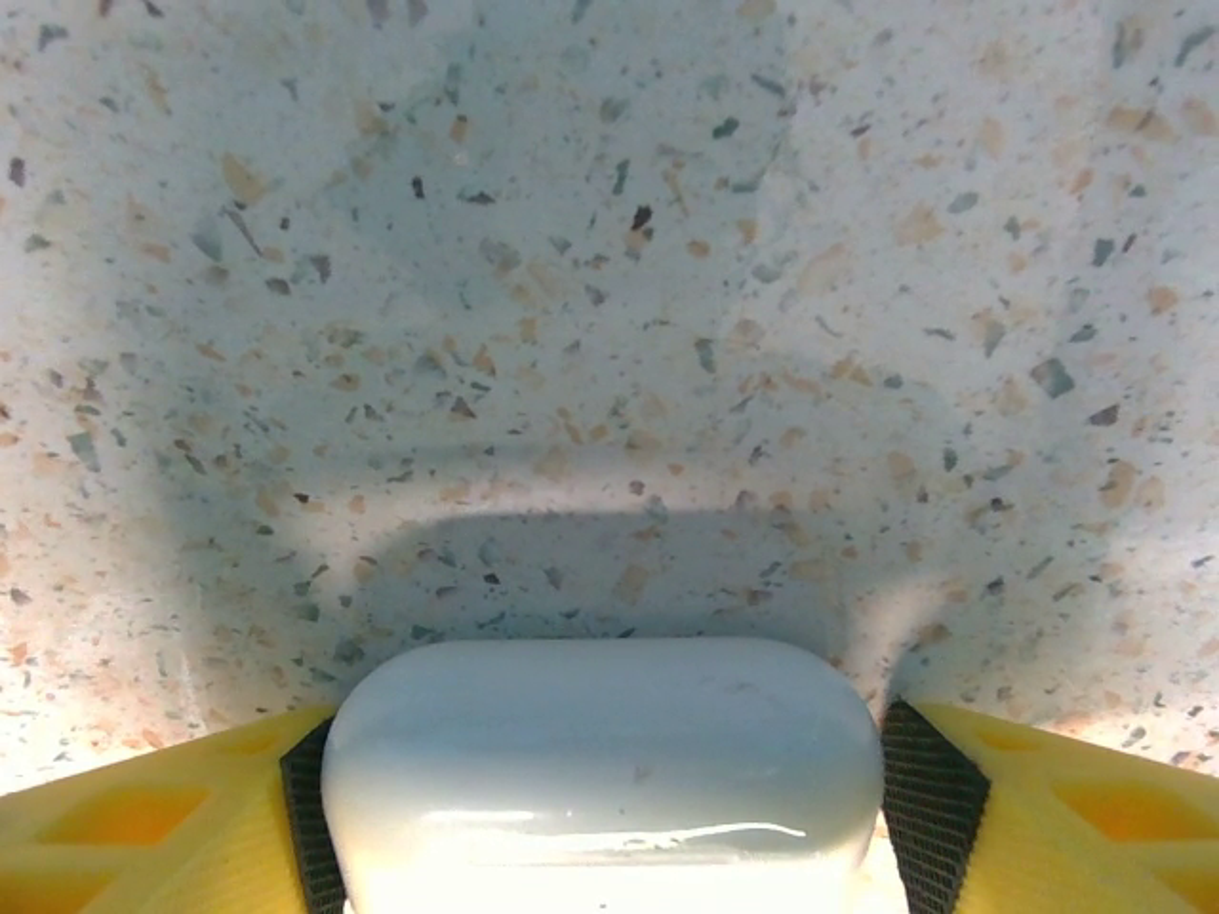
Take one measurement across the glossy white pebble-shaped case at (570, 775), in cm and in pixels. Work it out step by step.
Actual size ≈ 5.7 cm
Edges: (322, 775), (882, 775)
Size in pixels = 882 − 322 = 560 px
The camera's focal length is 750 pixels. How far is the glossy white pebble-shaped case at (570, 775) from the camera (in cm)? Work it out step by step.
Depth = focal length × actual size ÷ size in pixels = 750 × 5.7 ÷ 560 = 7.6 cm
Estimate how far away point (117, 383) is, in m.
0.075
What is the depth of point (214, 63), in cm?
6.3
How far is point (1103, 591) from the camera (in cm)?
8.6
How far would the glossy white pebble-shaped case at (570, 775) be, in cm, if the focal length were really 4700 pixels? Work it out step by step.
Depth = focal length × actual size ÷ size in pixels = 4700 × 5.7 ÷ 560 = 47.8 cm
